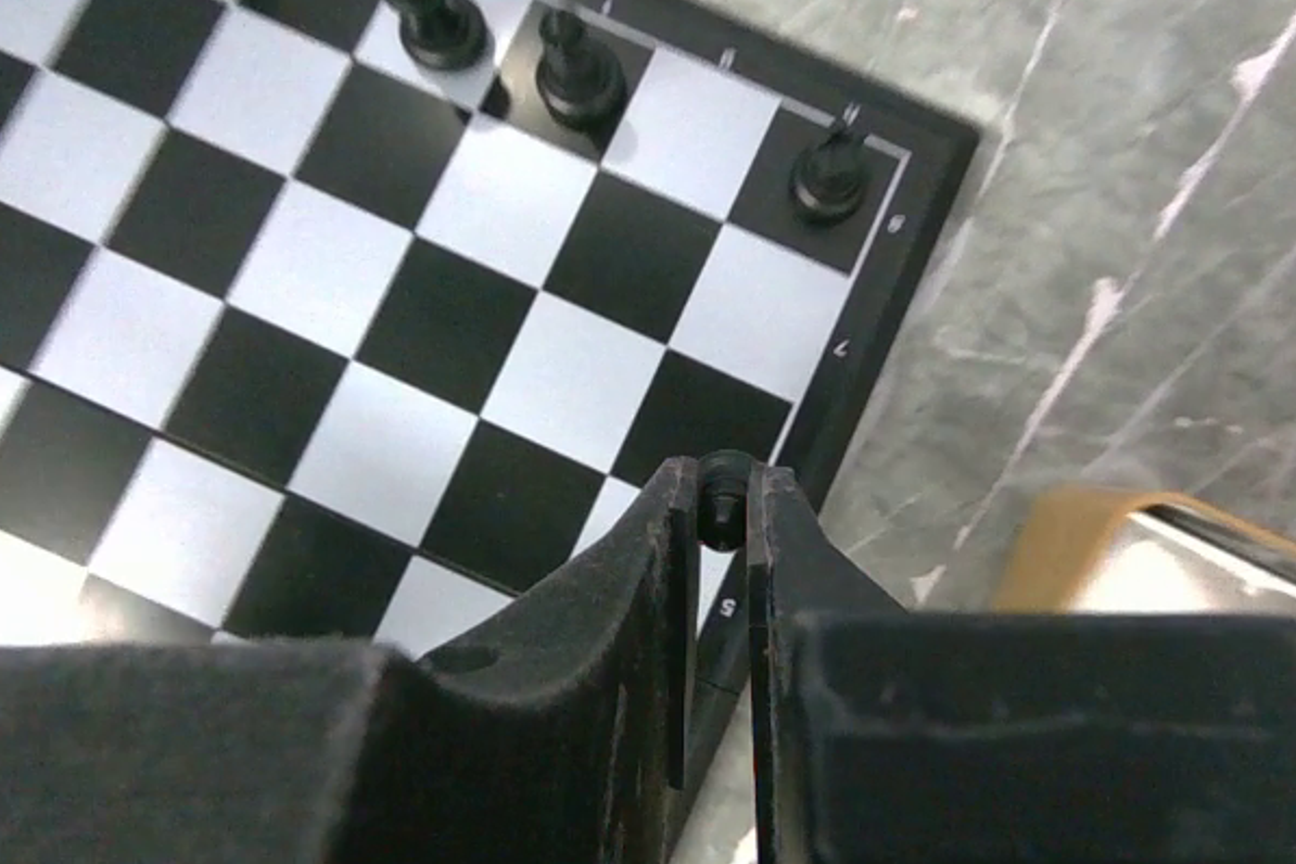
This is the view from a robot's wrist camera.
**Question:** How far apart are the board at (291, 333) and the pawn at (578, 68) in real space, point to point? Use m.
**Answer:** 0.09 meters.

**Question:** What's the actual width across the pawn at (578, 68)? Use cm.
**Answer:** 2 centimeters.

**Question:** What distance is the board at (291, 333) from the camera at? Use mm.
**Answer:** 211 millimeters.

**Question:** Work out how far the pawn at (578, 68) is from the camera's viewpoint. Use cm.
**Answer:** 20 centimeters.

